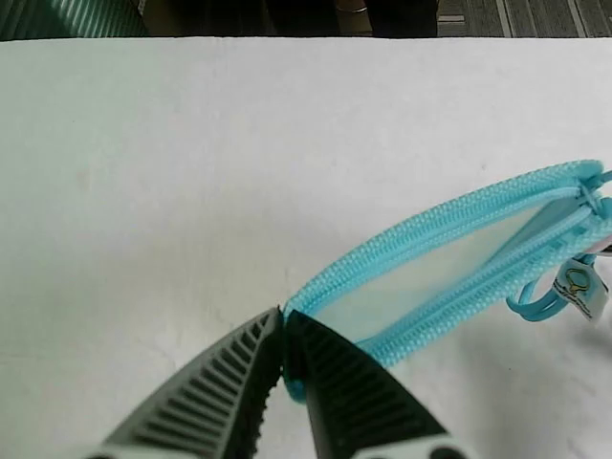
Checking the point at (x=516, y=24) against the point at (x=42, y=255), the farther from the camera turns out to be the point at (x=516, y=24).
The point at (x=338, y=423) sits nine centimetres from the camera.
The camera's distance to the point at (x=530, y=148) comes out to thirty-seven centimetres.
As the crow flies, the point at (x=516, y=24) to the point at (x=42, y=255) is one hundred thirty-nine centimetres.
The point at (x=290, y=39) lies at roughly forty-one centimetres from the camera.
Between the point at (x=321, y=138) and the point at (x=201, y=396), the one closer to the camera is the point at (x=201, y=396).
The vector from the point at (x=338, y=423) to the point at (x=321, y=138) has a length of thirty-one centimetres.
